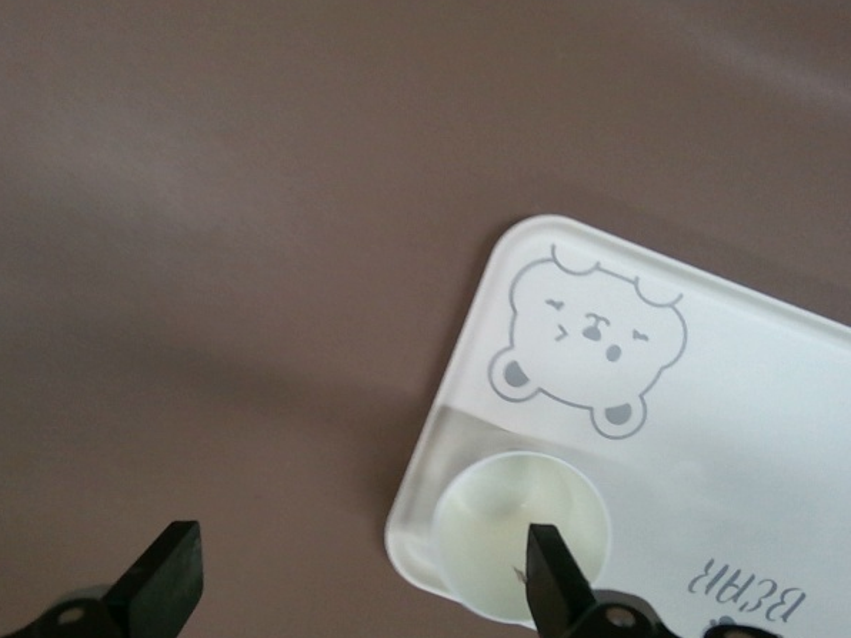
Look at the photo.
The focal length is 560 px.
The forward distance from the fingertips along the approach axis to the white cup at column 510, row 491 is 15 centimetres.
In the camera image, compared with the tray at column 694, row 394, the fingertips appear lower.
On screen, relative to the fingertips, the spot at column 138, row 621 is lower.
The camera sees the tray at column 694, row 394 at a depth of 31 centimetres.
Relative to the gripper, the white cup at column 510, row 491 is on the right.
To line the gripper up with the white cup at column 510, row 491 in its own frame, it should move 7 centimetres right and 4 centimetres down.
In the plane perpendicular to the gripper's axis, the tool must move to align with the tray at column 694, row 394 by 18 centimetres right and 2 centimetres up.
